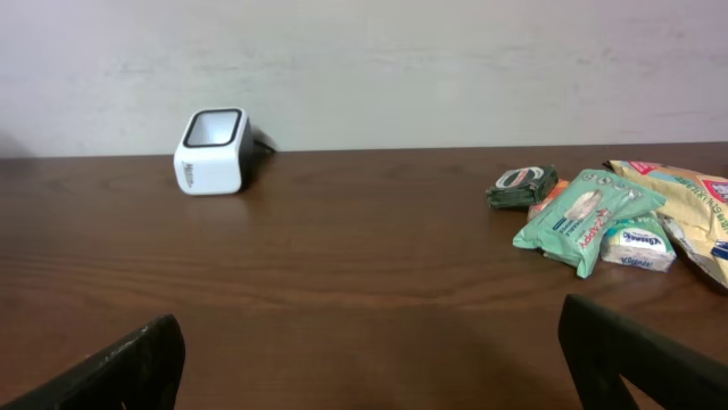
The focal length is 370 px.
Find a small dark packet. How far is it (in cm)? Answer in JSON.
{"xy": [522, 186], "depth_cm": 41.5}
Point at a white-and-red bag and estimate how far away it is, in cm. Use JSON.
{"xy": [683, 205], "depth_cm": 36.7}
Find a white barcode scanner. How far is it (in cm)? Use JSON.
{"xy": [213, 150], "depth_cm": 47.8}
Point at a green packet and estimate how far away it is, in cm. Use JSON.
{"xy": [586, 216], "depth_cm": 34.8}
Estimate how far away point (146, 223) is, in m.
0.456
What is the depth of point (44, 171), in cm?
61.0
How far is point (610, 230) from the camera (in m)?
0.354
